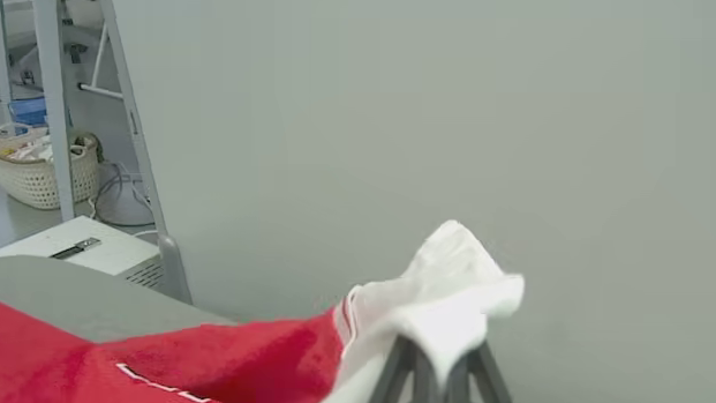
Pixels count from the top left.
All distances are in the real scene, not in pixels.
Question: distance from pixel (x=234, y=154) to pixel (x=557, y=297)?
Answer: I get 48.0 cm.

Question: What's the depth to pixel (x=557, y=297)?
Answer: About 58.0 cm.

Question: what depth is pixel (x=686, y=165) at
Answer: Somewhere near 45.7 cm.

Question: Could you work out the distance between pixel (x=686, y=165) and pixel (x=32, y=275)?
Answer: 72.9 cm or so.

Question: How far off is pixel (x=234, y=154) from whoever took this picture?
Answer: It's 82.1 cm away.

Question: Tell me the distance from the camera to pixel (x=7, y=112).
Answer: Maybe 195.9 cm.

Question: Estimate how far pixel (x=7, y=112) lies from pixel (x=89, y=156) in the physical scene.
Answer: roughly 48.7 cm

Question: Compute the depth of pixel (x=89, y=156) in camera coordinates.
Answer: It's about 168.1 cm away.

